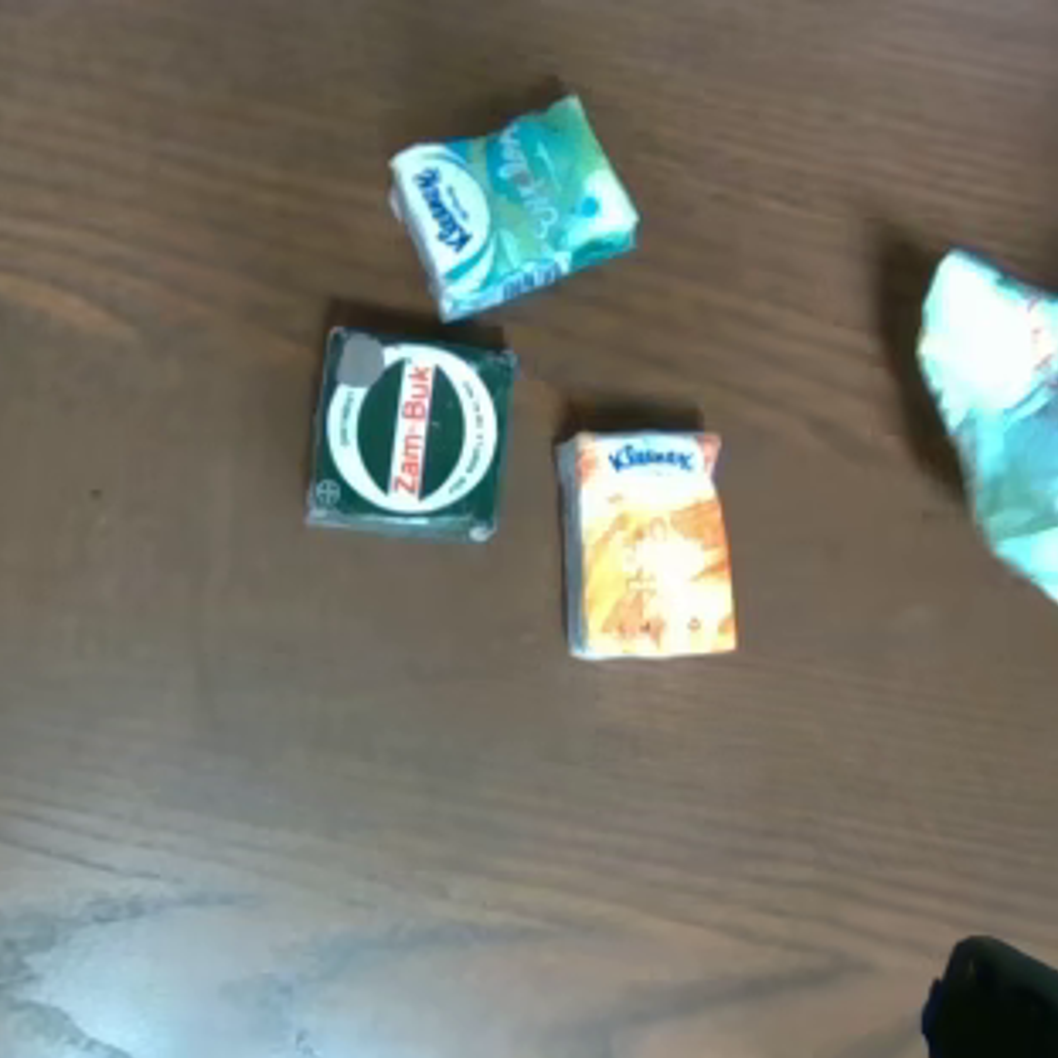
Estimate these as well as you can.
Let me know whether the pale green wipes packet @ (x=508, y=202) exceeds 100 mm in width. -> no
So how far away from us is the pale green wipes packet @ (x=508, y=202) in this picture? -> 357 mm
